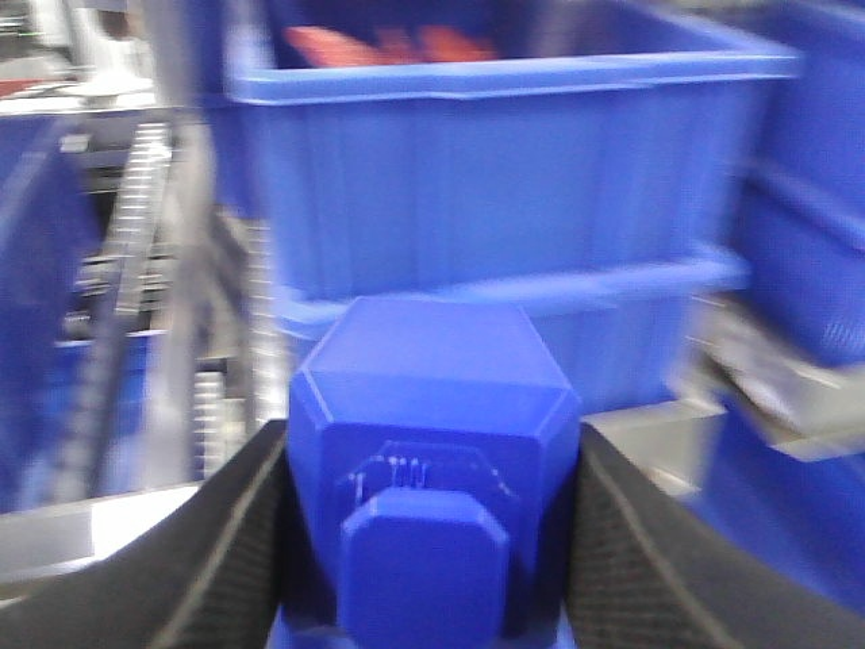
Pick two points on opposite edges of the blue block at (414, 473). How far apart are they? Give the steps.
Real span ≈ 4.2 cm
Edges: (292, 473), (571, 473)
Span in the image = 571 − 292 = 279 px
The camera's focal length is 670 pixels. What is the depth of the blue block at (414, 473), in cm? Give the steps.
Distance = focal length × real span / span in the image = 670 × 4.2 / 279 = 10.1 cm
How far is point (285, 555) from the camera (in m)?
0.104
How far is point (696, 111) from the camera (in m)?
0.456
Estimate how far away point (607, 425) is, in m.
0.579
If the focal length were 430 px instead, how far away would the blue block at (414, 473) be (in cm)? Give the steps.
Distance = focal length × real span / span in the image = 430 × 4.2 / 279 = 6.5 cm
